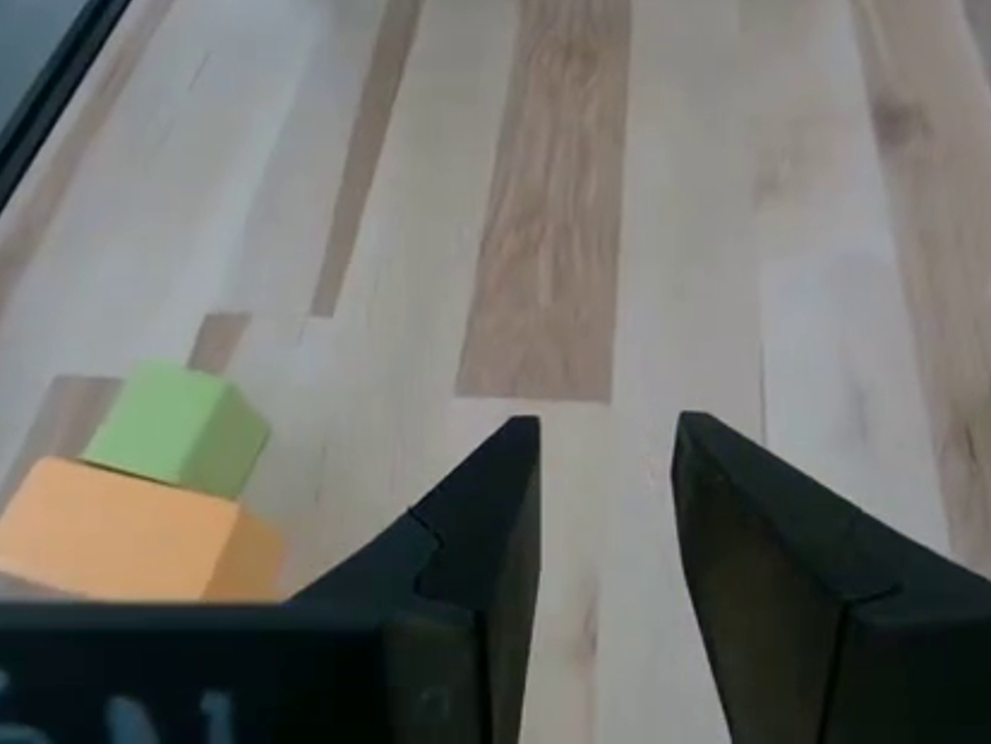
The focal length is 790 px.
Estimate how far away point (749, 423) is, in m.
0.219
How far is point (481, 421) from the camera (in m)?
0.227
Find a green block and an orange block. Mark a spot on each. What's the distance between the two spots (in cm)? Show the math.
Green block: pixel (181, 435), depth: about 20.0 cm
Orange block: pixel (106, 536), depth: about 18.6 cm
Gap in the image plane: about 2.5 cm
Depth gap = 20.0 - 18.6 = 1.4 cm
Distance = sqrt(gap in the image plane^2 + depth gap^2) = sqrt(2.5^2 + 1.4^2) = 2.9 cm
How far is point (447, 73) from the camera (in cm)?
31.3
